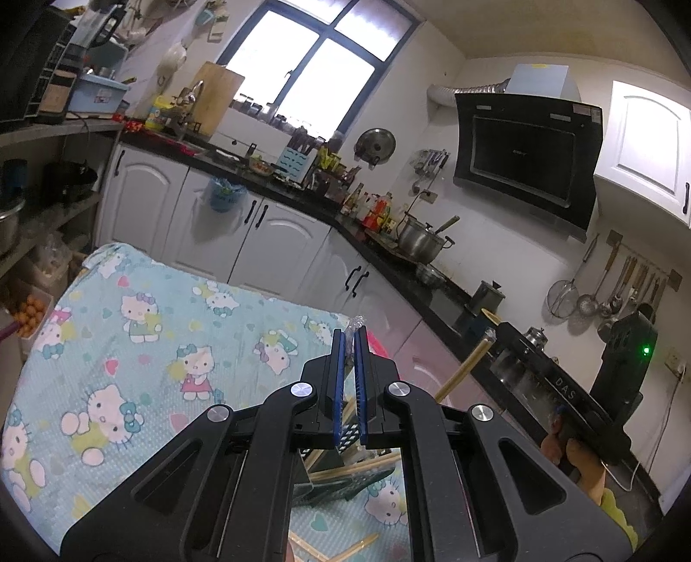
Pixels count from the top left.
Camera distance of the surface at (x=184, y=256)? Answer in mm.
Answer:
1198 millimetres.
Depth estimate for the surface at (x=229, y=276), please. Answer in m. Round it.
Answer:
1.36 metres.
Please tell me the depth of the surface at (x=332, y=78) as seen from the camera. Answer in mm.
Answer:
1577 millimetres.
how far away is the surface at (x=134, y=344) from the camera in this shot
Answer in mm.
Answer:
313 millimetres.
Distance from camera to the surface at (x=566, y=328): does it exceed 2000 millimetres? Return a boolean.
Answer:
False
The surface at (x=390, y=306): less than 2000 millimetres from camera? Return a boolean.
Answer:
True
